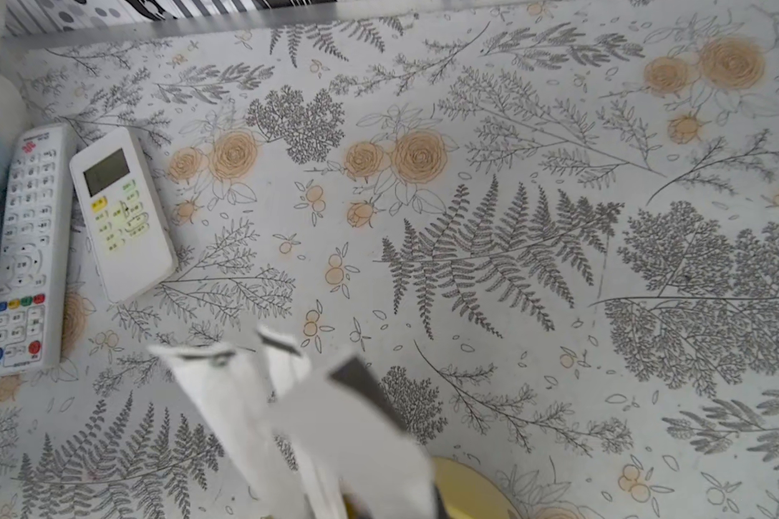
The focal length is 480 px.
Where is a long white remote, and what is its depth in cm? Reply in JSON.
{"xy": [36, 223], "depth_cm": 36.3}
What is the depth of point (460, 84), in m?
0.353
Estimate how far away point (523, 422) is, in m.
0.279
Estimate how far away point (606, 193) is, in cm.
30.9
